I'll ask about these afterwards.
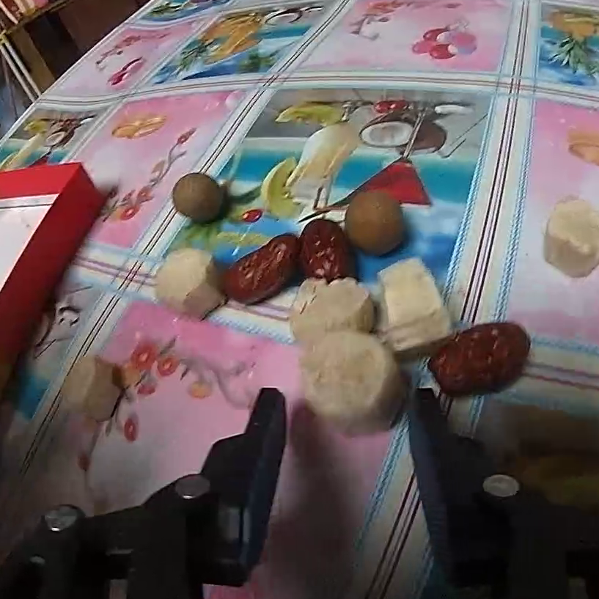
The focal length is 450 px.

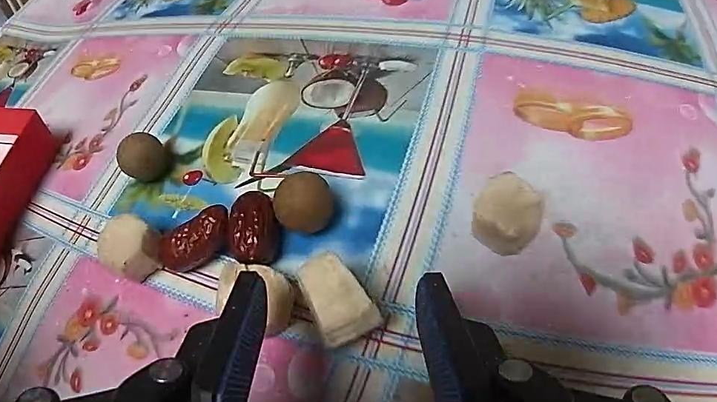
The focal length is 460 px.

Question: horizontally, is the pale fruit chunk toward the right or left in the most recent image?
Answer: Right

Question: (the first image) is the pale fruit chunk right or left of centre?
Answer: Right

